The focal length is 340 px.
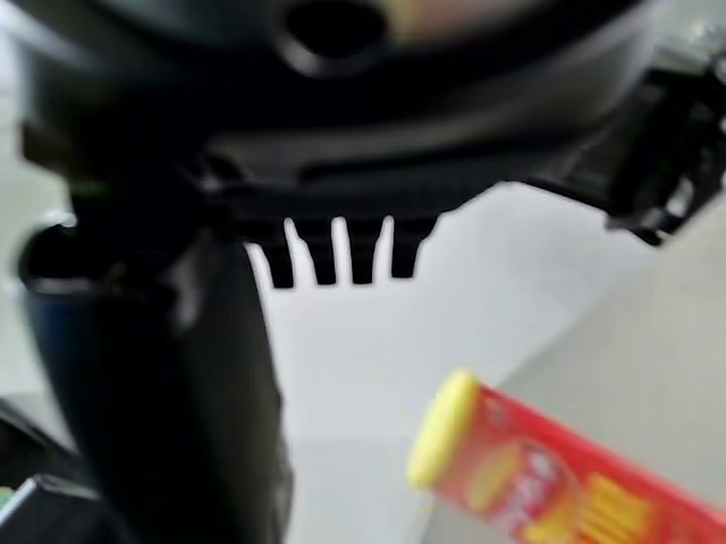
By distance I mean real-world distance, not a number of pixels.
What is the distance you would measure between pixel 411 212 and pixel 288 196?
0.092 feet

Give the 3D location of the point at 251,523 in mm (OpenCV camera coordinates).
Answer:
(-27, 58, 83)

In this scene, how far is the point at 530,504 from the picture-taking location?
0.449 ft

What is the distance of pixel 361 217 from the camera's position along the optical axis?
0.255 feet

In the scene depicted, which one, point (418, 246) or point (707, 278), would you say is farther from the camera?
point (707, 278)

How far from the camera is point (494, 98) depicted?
0.046m

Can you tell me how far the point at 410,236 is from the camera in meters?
0.126

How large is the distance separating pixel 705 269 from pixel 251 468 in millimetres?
555

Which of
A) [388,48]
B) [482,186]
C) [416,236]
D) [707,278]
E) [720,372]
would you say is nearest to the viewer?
[388,48]

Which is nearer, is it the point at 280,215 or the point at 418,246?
the point at 280,215

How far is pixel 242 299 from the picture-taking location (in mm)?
73

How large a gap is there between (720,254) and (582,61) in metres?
0.522

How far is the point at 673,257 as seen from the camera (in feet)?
1.627

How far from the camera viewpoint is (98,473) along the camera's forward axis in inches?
2.54

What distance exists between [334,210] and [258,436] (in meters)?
0.056

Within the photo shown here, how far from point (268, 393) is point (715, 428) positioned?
393 mm

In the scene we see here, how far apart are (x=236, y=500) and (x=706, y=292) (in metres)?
0.524

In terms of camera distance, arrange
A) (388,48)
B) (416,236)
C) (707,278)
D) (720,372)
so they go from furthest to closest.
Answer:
(707,278) > (720,372) > (416,236) > (388,48)

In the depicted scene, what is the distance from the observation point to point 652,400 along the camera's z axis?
1.232 ft

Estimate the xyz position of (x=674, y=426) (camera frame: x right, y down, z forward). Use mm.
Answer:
(305, 140, 332)

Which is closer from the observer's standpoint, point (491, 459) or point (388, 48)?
point (388, 48)

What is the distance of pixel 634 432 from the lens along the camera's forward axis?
0.376 meters

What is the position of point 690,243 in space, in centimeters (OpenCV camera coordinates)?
(45.7, -5.6, 47.5)
